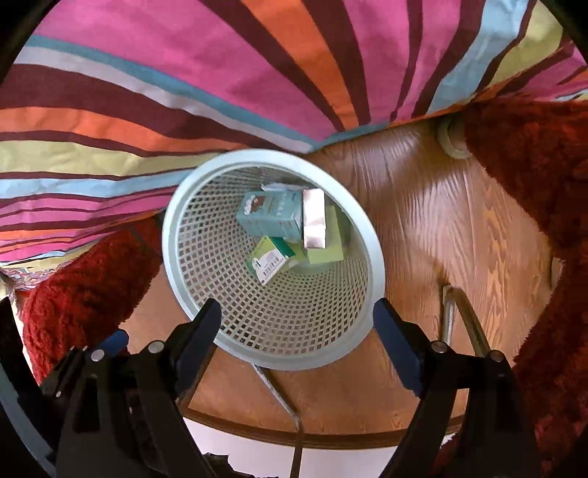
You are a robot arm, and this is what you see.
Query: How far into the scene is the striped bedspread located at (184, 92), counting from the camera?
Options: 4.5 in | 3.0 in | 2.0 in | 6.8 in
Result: 3.0 in
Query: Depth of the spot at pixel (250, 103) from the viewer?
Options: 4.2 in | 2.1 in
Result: 4.2 in
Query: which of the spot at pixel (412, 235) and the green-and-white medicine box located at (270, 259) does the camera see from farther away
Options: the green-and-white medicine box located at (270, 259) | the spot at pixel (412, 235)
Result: the spot at pixel (412, 235)
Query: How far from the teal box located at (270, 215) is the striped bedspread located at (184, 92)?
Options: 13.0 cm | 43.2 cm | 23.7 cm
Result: 23.7 cm
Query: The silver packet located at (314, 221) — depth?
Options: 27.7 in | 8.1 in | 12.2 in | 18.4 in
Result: 12.2 in
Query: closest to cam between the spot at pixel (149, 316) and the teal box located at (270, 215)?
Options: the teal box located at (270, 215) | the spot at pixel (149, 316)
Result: the teal box located at (270, 215)
